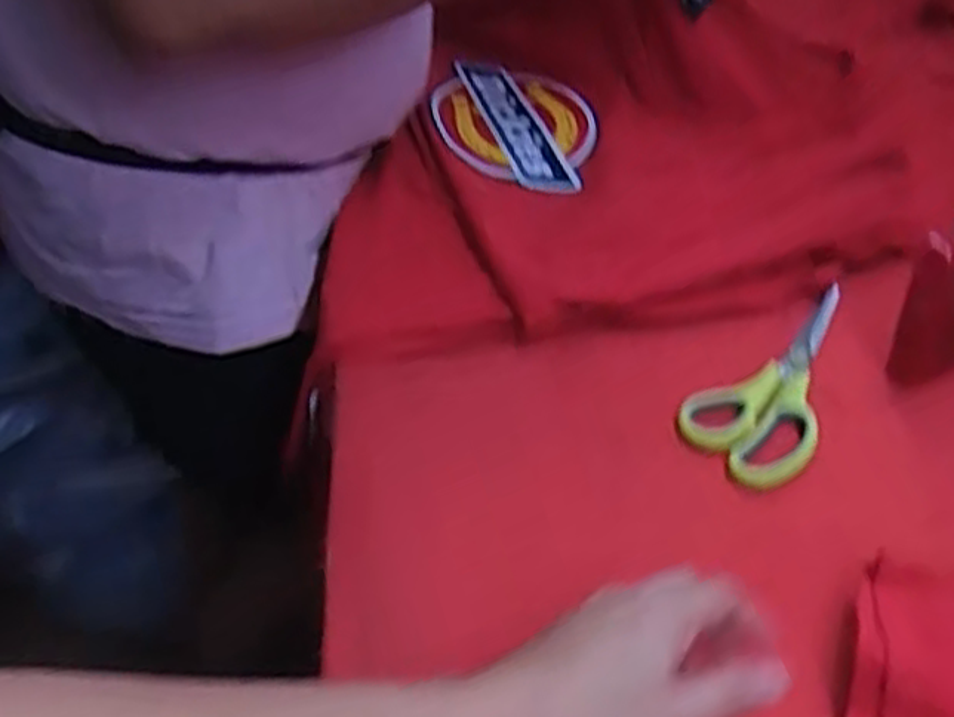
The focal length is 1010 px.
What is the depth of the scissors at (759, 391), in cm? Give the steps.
Edge pixels: (675, 423), (841, 293)
Actual size across the view ~ 12.6 cm
Size in pixels = sqrt((841 - 675)**2 + (423 - 293)**2) = 211 px
Distance from the camera = focal length * actual size / size in pixels = 1010 * 12.6 / 211 = 60.3 cm
